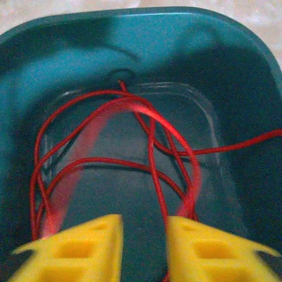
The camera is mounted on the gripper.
end effector tip to the teal tub at (240, 53) distance	11.2cm
